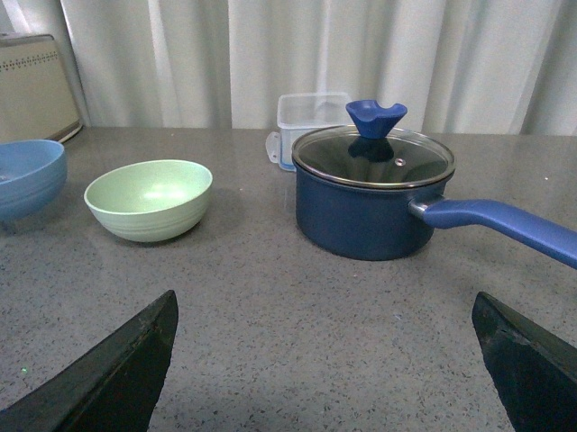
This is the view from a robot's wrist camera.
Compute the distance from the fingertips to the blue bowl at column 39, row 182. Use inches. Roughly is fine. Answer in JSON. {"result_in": 15}
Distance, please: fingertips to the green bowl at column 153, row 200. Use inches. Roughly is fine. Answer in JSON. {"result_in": 15}
